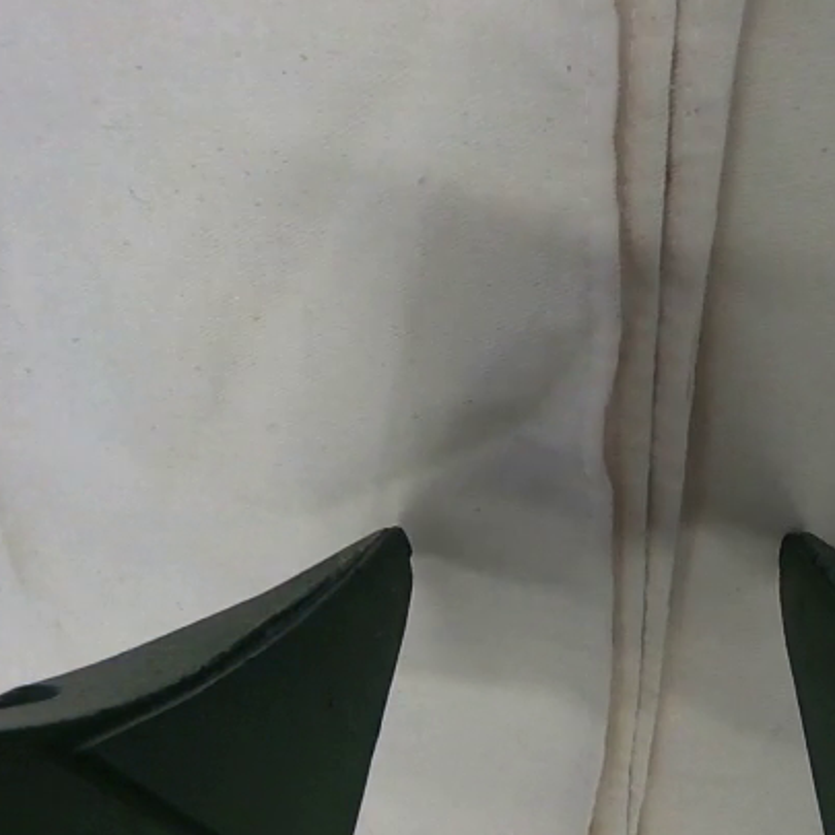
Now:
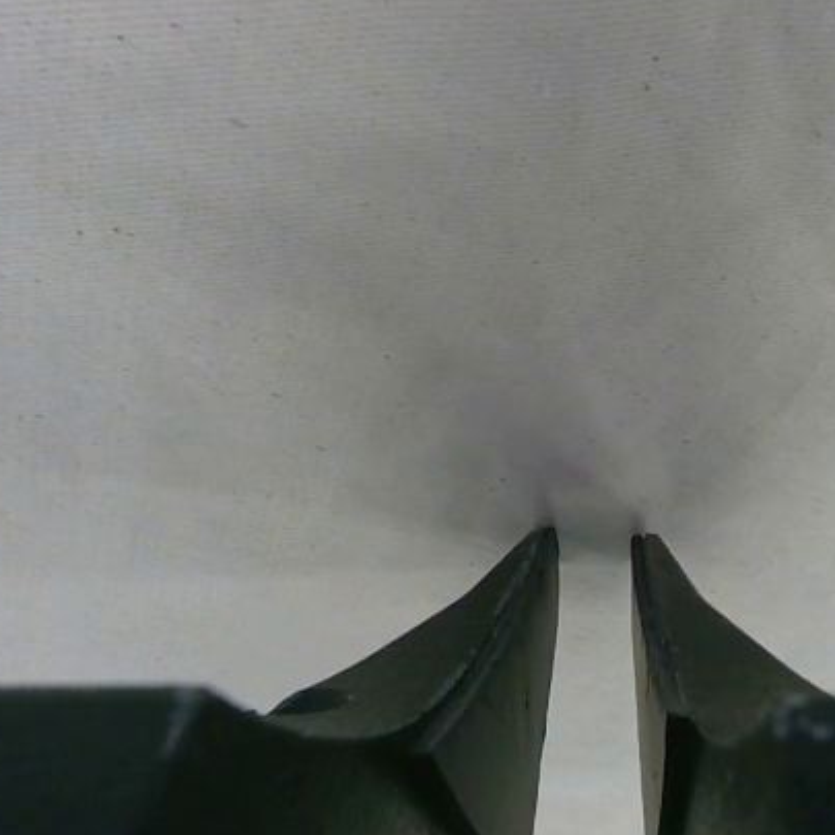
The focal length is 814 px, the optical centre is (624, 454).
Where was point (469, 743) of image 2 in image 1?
on the gripper
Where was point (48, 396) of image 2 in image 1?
out of view
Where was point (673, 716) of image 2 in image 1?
on the gripper
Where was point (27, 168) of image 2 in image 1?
out of view
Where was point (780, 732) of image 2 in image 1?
on the gripper
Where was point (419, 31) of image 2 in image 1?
out of view
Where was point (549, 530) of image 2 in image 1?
on the gripper
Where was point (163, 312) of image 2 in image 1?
out of view
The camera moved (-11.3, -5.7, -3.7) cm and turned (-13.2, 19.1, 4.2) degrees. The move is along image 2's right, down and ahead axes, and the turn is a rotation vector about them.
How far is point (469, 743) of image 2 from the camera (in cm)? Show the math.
In image 1: it moves with the camera, so can't triangulate
Depth by eye ~ 6.9 cm
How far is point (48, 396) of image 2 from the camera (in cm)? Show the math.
In image 1: out of view, so can't triangulate
Depth by eye ~ 11.3 cm
